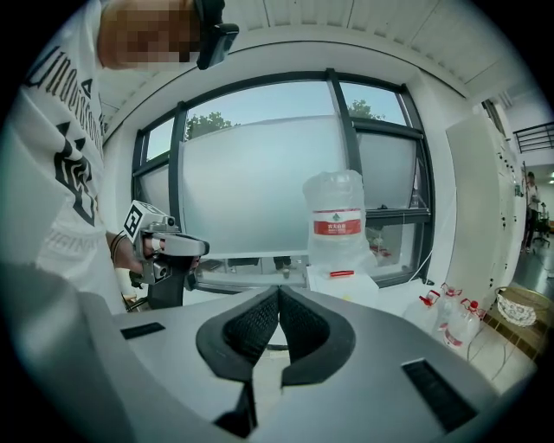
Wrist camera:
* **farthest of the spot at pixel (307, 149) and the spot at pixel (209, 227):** the spot at pixel (209, 227)
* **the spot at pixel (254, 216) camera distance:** 114.5 cm
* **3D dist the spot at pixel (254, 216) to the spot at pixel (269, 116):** 96.7 cm
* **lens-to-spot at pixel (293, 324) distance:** 7.9 cm
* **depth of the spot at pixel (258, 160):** 108.3 cm
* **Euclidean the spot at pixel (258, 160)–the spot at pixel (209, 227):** 80.1 cm
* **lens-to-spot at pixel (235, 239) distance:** 119.2 cm
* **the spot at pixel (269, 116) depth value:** 103.4 cm
